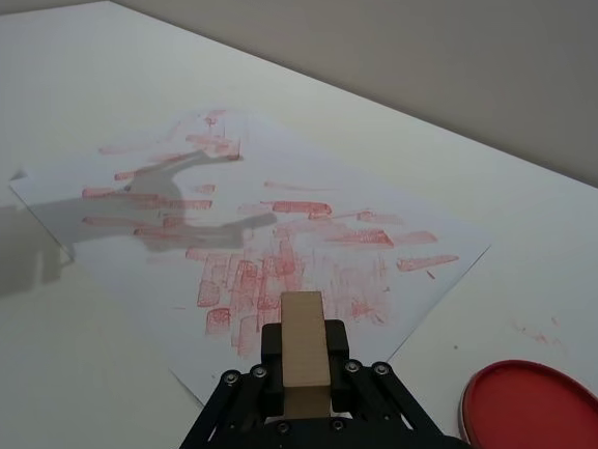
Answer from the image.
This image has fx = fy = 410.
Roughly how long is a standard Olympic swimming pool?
An Olympic swimming pool is 50 metres long.
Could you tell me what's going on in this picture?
A gripper holds a wooden block over a sheet of white paper covered in red marks on a white table, with a round red item at the lower right and a shadow falling across the paper.
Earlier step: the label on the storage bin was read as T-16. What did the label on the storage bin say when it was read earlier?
It said T-16.
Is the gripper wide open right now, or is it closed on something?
It is closed on a wooden block.
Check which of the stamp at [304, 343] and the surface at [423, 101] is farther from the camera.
In terms of distance to the camera, between the stamp at [304, 343] and the surface at [423, 101] the larger belongs to the surface at [423, 101].
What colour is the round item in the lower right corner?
It is red.
